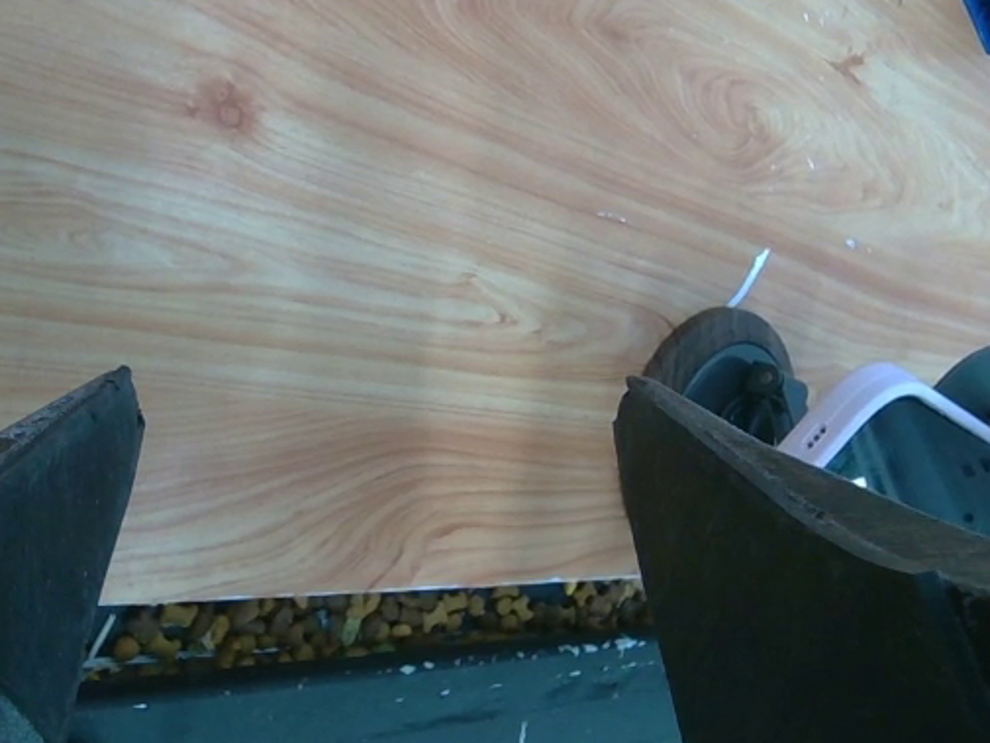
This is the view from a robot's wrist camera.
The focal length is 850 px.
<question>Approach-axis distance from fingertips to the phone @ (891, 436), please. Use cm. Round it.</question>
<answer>2 centimeters</answer>
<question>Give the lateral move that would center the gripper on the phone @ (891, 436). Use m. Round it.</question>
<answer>0.12 meters to the right</answer>
